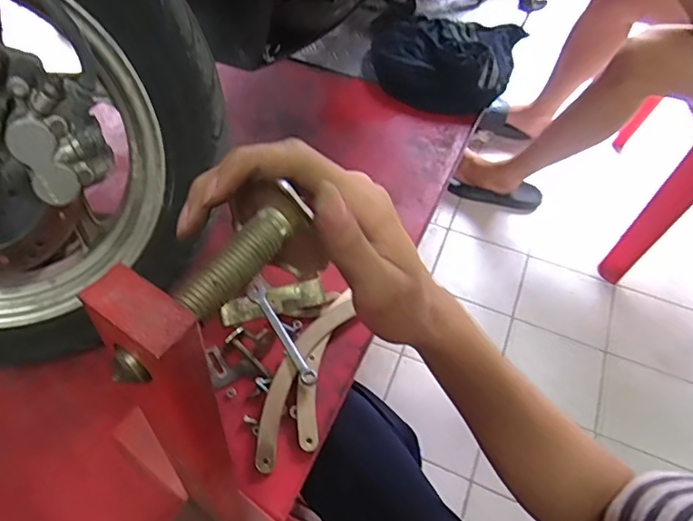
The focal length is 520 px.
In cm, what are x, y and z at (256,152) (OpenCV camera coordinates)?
(-3.6, -4.2, 20.3)

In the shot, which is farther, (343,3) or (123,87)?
(343,3)

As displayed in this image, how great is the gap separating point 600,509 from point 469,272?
0.985 meters

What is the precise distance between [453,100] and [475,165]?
0.595 metres

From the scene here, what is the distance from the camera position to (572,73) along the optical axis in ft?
4.803

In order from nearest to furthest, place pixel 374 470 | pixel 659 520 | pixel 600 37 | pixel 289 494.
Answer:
pixel 659 520 < pixel 289 494 < pixel 374 470 < pixel 600 37

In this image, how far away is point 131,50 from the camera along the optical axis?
16.05 inches

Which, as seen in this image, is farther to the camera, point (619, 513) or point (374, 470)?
point (374, 470)

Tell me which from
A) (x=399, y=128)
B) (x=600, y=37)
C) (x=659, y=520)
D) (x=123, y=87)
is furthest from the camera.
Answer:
(x=600, y=37)

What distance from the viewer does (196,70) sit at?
0.437 m

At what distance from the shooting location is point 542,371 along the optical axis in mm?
1197

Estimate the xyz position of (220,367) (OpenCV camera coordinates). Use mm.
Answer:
(-143, 120, 567)

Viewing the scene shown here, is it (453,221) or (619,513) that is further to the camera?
(453,221)

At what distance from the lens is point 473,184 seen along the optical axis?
4.925 feet

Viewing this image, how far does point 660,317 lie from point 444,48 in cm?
86.0

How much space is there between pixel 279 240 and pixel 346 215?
0.123ft

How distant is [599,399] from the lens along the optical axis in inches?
46.34

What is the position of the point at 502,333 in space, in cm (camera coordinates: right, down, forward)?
(34.5, 16.9, 124.2)

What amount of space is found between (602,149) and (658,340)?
0.719 meters

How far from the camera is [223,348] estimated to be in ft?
1.911

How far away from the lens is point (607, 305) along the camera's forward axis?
133.8 centimetres

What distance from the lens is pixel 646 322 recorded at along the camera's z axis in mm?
1318

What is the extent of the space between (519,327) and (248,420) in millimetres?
884
